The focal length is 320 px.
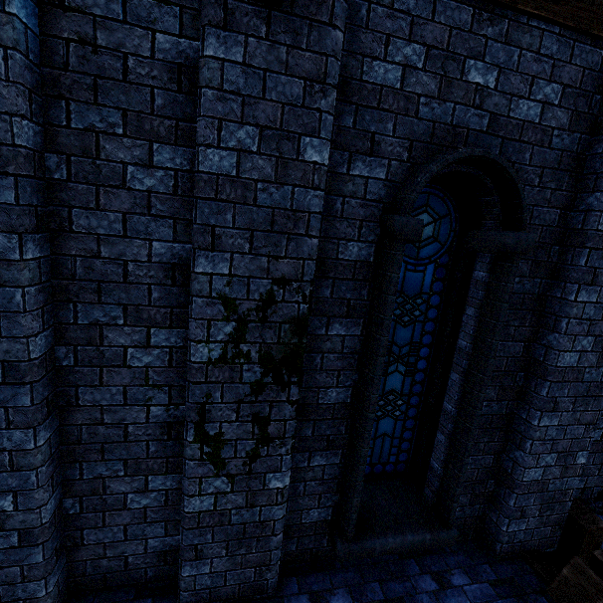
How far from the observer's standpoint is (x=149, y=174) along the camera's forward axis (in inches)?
97.9

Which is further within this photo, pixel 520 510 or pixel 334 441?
pixel 520 510

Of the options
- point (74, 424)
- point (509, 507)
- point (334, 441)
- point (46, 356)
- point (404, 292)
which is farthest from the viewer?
point (509, 507)

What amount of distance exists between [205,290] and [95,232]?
98 centimetres

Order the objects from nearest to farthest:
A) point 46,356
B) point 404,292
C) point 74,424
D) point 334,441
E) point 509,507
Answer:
point 46,356
point 74,424
point 334,441
point 404,292
point 509,507

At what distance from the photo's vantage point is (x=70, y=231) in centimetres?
246

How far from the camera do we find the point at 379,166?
2.87 meters

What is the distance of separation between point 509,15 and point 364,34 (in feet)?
4.58

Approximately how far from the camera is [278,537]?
3.26 metres

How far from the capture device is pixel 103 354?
2.74m

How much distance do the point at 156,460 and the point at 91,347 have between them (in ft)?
4.12

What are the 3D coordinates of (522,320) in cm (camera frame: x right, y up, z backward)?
(253, -22, -365)

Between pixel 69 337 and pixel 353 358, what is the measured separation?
257 cm

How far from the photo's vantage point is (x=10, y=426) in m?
2.43

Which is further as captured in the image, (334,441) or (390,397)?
(390,397)

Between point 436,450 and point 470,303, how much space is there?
1858mm

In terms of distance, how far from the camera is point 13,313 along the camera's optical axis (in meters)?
2.26

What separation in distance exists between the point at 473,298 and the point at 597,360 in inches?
66.2

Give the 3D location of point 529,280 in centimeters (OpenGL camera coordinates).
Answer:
(253, 24, -354)

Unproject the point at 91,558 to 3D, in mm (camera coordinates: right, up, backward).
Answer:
(-2081, -2542, -3171)

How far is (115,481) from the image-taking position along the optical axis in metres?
3.03

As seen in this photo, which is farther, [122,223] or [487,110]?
[487,110]

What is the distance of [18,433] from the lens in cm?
246
